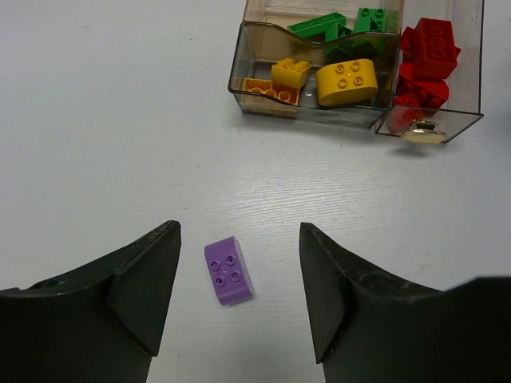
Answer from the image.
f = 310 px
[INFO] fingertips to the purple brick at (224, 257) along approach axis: 0.063 metres
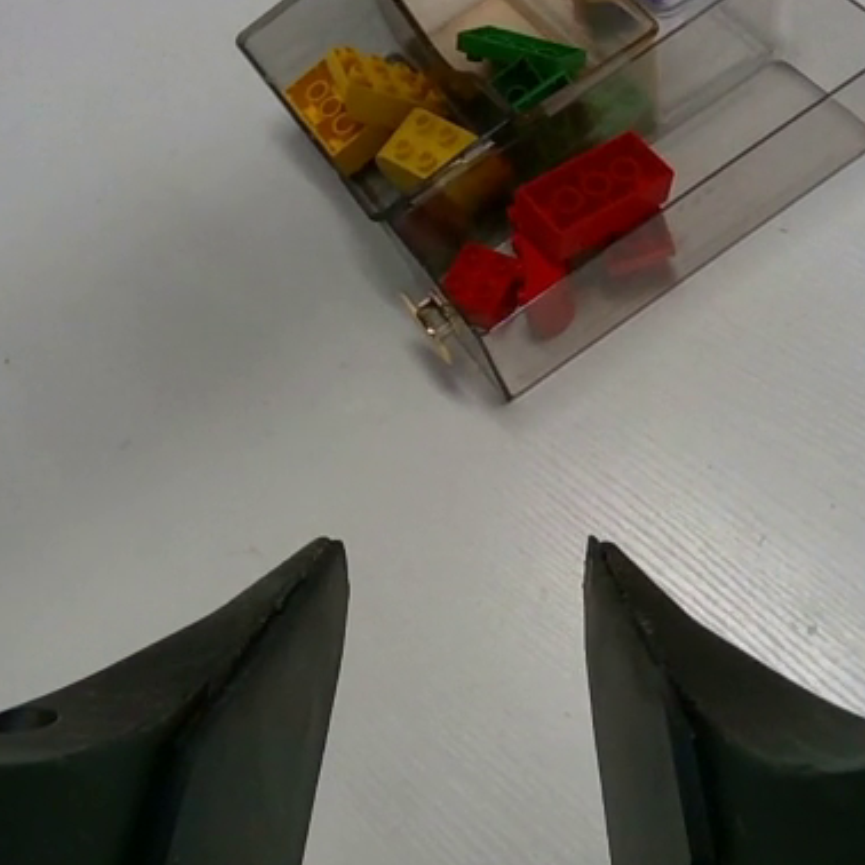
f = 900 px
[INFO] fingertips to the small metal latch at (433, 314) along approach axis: 0.227 metres
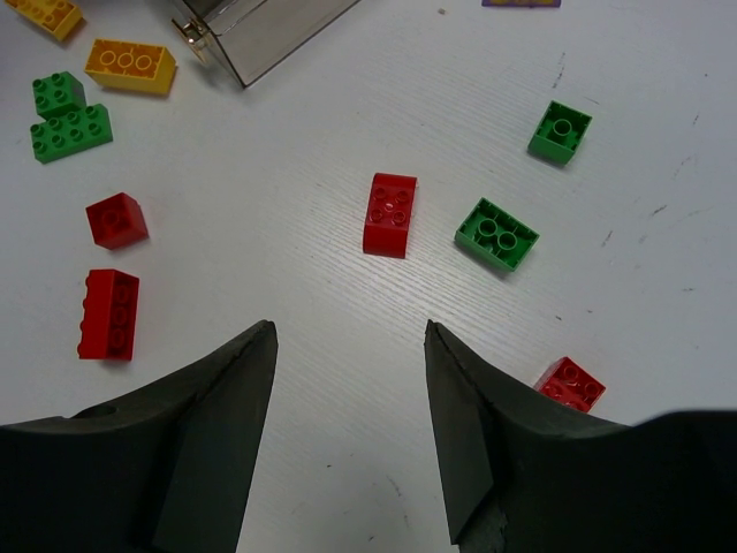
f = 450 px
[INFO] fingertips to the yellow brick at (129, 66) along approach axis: 0.285 metres
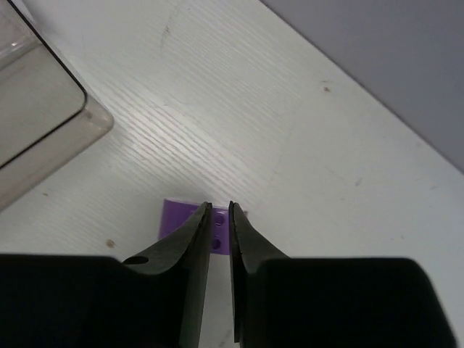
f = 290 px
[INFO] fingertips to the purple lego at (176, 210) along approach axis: 0.030 metres
